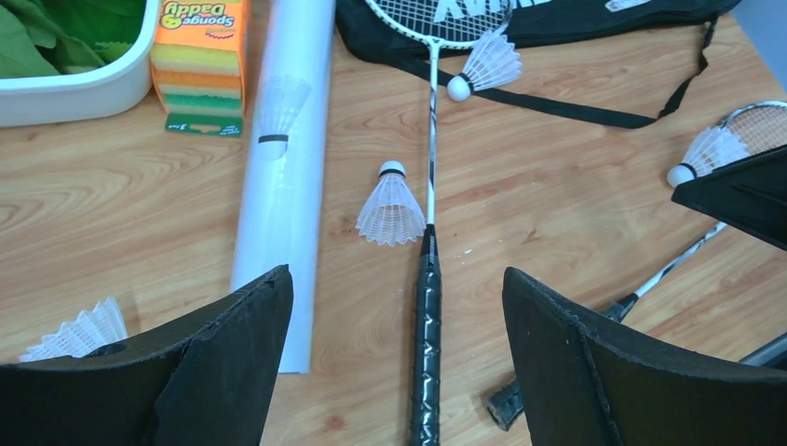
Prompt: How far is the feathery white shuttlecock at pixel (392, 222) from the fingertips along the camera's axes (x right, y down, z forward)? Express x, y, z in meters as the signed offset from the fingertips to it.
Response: (-0.006, -0.021, 0.209)

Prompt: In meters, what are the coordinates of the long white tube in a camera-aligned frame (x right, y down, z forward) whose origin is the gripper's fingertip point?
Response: (-0.093, -0.007, 0.158)

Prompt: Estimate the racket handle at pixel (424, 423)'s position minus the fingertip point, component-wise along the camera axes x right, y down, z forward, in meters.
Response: (0.021, 0.140, 0.172)

